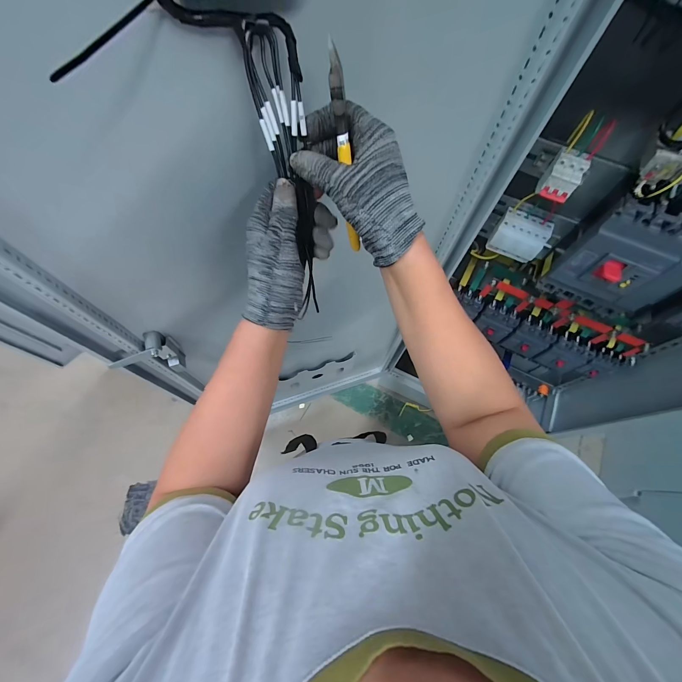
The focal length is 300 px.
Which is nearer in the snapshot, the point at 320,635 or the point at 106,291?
the point at 320,635

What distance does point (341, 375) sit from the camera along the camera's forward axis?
1094mm

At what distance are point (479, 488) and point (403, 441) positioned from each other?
45.90 inches

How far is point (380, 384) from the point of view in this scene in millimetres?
1457

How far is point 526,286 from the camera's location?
90.2 centimetres

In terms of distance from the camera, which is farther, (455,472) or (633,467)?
(633,467)

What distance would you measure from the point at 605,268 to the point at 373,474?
659 millimetres

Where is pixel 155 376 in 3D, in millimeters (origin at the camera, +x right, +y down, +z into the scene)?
(-372, 71, 609)

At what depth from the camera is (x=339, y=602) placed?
0.538ft

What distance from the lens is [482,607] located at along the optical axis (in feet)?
0.54

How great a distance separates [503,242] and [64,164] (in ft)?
2.59

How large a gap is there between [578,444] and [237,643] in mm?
1767

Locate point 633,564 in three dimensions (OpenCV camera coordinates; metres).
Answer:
(0.165, 0.127, 0.172)

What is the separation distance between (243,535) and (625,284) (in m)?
0.81

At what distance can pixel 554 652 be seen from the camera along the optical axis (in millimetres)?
143

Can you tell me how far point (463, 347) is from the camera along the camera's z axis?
298 mm

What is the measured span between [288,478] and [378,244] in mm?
211

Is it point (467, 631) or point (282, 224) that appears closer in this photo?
point (467, 631)

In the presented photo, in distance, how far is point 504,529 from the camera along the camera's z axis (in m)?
0.19

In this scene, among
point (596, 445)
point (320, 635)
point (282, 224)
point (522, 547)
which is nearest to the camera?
point (320, 635)

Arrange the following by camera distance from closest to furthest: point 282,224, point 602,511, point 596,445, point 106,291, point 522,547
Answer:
point 522,547
point 602,511
point 282,224
point 106,291
point 596,445

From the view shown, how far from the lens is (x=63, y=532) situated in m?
1.33

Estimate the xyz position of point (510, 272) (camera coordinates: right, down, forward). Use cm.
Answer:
(51.9, -21.0, 92.8)
